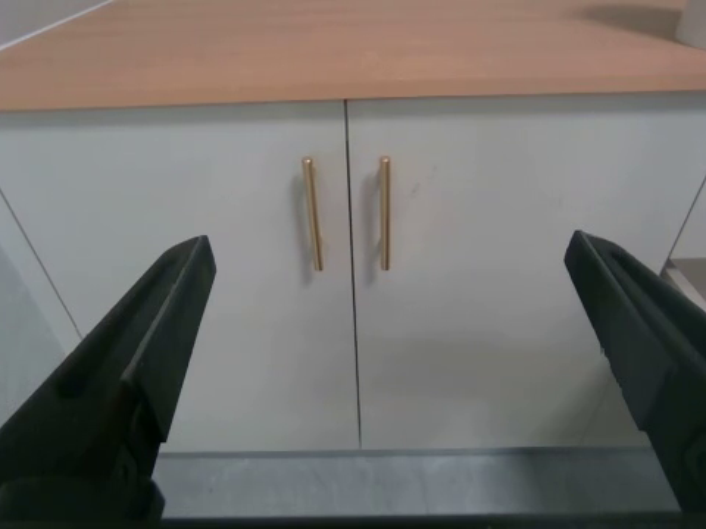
From the lens, the cabinet doors @ (346, 234) is about 582 millimetres away.
Along the camera's viewing axis, pixel (409, 328) is 681 millimetres out.
Pixel (677, 428) sits 84 millimetres from the camera.
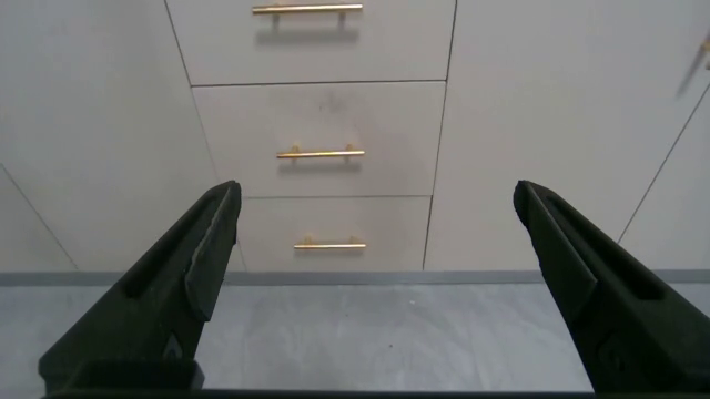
From the lens, the drawers @ (322, 133) is about 638 millimetres away.
Along the camera's viewing axis, pixel (127, 106) is 609 millimetres out.
Pixel (59, 58) sits 559 millimetres from the camera.
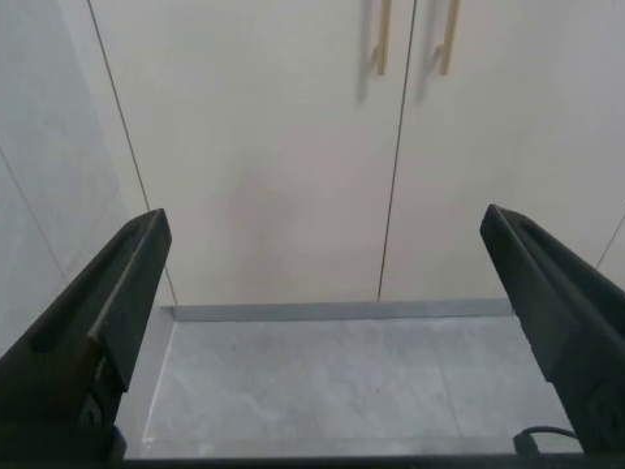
From the lens, the plinth @ (337, 310) is about 933 millimetres away.
Along the camera's viewing axis, the double doors @ (272, 143) is 633 millimetres out.
Pixel (400, 408) sits 784 millimetres from the camera.
